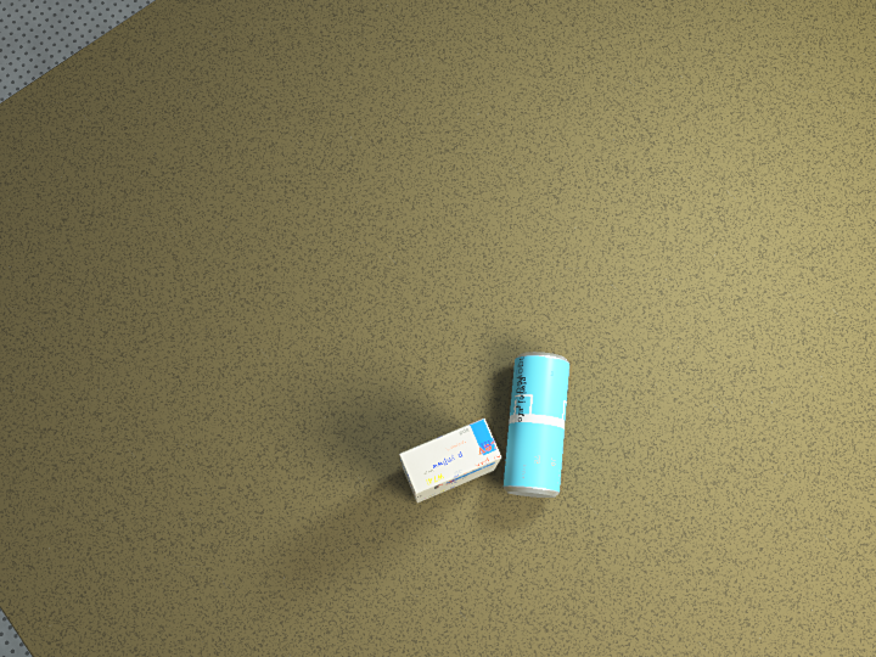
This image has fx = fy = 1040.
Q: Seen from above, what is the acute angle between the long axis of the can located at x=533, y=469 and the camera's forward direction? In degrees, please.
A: 4°
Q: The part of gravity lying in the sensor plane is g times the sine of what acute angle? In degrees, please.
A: 13°
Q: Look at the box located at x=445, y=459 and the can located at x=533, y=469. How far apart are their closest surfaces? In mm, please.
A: 9 mm
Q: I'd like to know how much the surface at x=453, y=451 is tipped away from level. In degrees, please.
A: 0°
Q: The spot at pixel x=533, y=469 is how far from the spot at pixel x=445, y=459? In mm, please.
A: 104 mm
